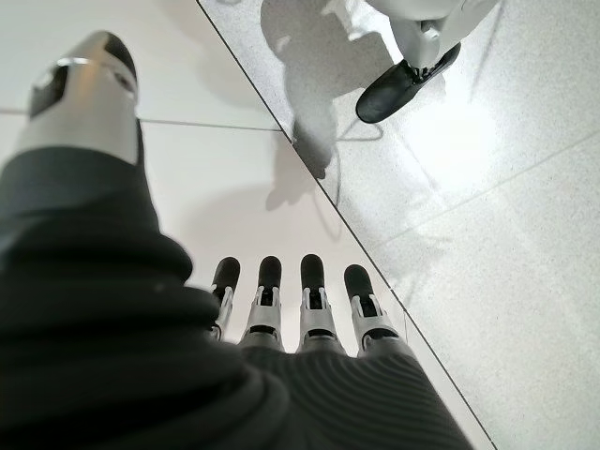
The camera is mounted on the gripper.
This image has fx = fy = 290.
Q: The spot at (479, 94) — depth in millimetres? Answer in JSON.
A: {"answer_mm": 521}
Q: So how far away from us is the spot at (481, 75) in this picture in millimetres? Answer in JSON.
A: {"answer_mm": 514}
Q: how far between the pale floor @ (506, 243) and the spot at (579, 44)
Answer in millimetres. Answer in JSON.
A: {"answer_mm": 334}
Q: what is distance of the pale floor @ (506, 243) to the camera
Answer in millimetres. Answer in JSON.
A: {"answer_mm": 560}
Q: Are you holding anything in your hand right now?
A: No, I don't appear to be holding anything, as there is no object between my fingers and thumb.
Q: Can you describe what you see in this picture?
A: A robotic hand with silver segments, black fingertips and a dark ribbed covering is seen over a plain white surface and a shiny speckled grey one, with shadows and part of another white and black mechanical piece at the top.
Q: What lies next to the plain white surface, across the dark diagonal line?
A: A pale, speckled grey surface lies next to the plain white one.
